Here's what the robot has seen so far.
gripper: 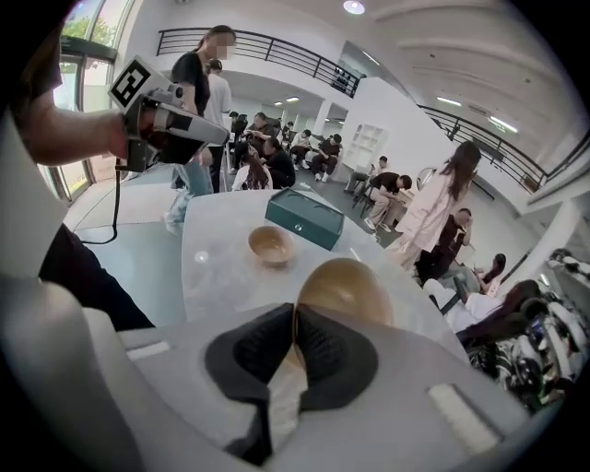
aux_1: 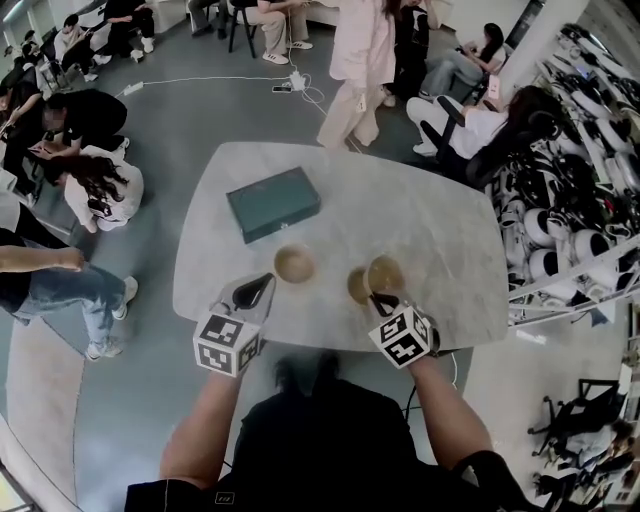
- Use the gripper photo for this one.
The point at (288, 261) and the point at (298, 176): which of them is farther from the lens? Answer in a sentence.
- Ranking the point at (288, 261) and the point at (298, 176) by depth, the farther comes out as the point at (298, 176).
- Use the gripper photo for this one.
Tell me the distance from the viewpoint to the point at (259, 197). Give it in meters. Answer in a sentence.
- The point at (259, 197) has a depth from the camera of 0.58 metres.
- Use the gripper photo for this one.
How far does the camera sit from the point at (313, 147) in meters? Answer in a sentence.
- Measured from the camera, the point at (313, 147) is 3.83 metres away.
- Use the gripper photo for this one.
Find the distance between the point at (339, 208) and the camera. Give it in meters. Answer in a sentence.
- The camera sees the point at (339, 208) at a depth of 2.68 metres.
